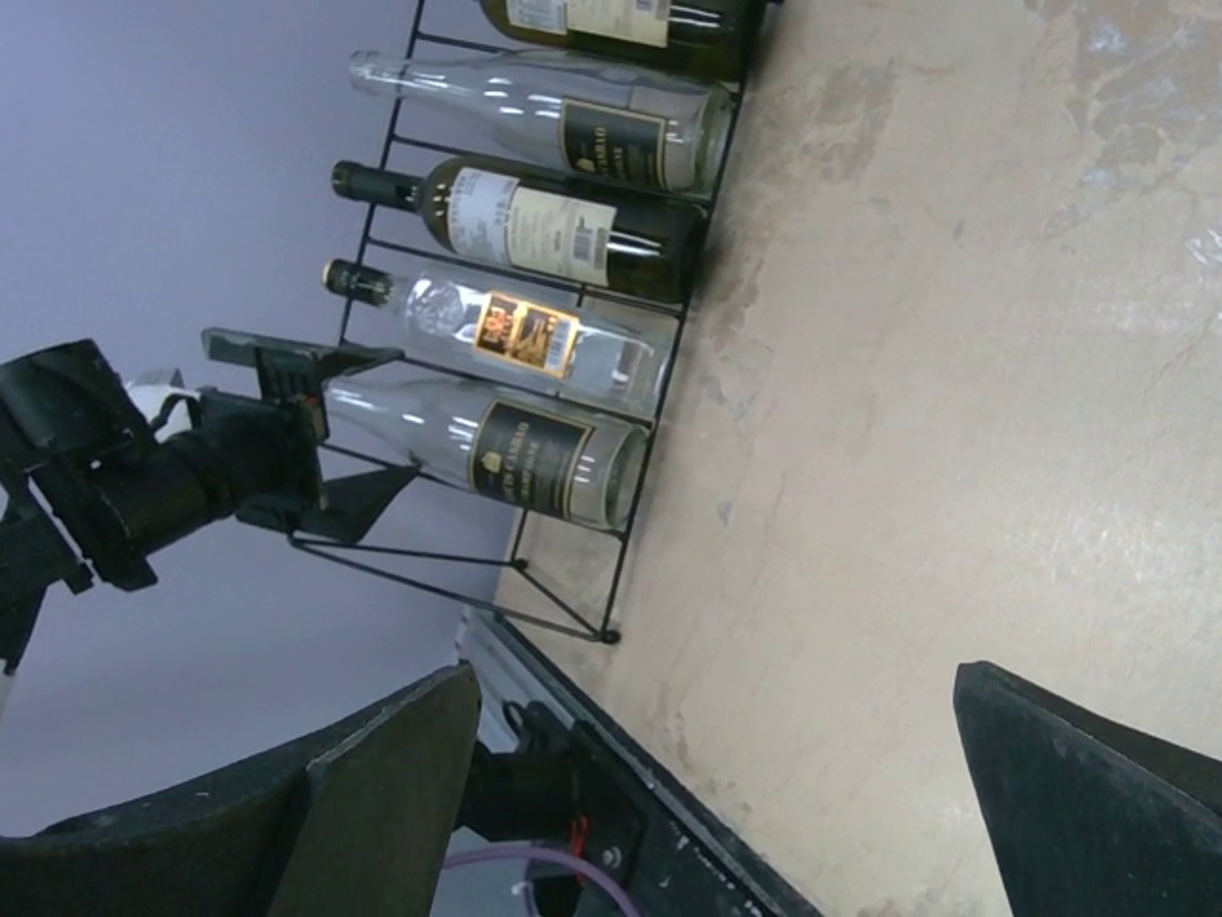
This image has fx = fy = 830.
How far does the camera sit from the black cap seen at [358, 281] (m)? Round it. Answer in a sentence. The distance between the lens and the black cap seen at [358, 281] is 0.64 metres.
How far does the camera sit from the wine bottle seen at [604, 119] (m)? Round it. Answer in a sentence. The distance between the lens and the wine bottle seen at [604, 119] is 0.58 metres.
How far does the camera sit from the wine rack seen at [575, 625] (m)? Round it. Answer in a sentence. The distance between the lens and the wine rack seen at [575, 625] is 0.70 metres.
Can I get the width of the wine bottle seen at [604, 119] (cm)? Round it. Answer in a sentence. The wine bottle seen at [604, 119] is roughly 8 centimetres across.
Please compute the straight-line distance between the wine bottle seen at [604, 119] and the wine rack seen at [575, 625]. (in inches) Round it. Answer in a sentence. The actual distance between the wine bottle seen at [604, 119] and the wine rack seen at [575, 625] is close to 16 inches.
